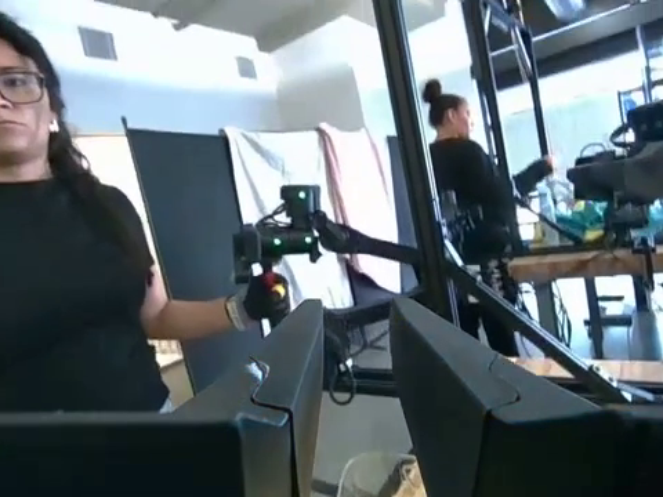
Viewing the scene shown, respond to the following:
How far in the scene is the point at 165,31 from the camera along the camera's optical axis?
129.06 inches

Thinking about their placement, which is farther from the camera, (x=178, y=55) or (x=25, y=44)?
(x=178, y=55)

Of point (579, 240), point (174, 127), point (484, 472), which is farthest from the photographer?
point (174, 127)

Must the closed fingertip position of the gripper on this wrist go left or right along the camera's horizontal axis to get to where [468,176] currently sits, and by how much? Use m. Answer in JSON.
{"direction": "right", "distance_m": 0.592}

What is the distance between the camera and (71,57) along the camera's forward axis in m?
2.715

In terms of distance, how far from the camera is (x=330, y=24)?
4.137m

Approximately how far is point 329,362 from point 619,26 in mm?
4616

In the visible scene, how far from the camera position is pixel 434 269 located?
70.9 centimetres

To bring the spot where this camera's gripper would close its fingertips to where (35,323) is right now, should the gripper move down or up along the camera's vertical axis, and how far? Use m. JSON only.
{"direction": "down", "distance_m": 0.094}

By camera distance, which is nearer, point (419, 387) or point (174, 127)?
point (419, 387)

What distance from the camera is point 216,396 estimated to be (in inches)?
2.38

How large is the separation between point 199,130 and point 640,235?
276.9 cm

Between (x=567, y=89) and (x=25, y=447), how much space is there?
4978 millimetres

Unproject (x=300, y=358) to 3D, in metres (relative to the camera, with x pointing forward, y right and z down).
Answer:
(0.072, -0.005, 0.018)

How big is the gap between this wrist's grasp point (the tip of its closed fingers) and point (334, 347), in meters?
0.787

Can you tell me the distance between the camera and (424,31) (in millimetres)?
3847

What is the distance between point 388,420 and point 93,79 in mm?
2894

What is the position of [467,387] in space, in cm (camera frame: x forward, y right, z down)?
(6.5, 2.0, 2.0)

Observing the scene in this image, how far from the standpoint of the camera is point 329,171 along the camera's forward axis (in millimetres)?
3557

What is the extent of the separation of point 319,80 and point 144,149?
2.095m

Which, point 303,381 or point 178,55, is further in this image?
point 178,55

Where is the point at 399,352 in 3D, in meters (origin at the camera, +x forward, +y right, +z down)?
(0.096, 0.015, 0.022)

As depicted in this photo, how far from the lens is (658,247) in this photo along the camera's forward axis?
1.482 m

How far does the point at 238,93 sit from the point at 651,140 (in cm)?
354.7

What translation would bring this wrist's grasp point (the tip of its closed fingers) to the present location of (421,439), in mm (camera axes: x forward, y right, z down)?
(-26, 8, 17)

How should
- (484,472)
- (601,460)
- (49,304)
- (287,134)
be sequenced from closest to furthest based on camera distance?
(601,460)
(484,472)
(49,304)
(287,134)

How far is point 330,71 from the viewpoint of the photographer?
13.589 ft
